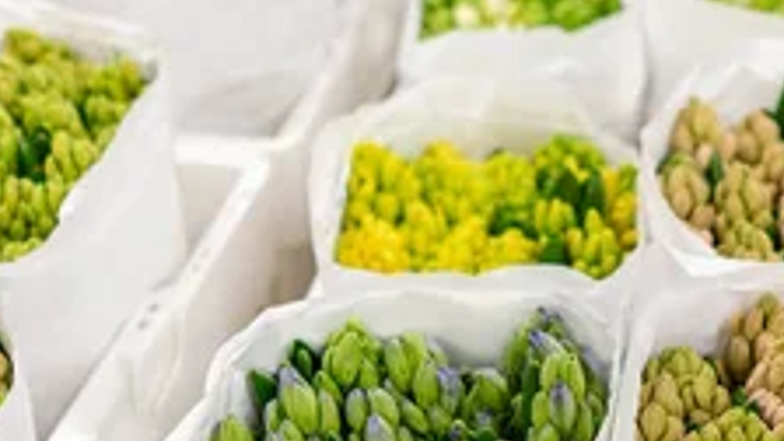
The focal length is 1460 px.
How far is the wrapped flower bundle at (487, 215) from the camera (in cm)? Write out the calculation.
Edges: (342, 202), (636, 208)
True size: about 30.1 cm
Size in the image = sqrt((636 - 342)^2 + (208 - 202)^2) = 294 px
Depth = focal length * true size / size in the image = 1460 * 30.1 / 294 = 149.5 cm
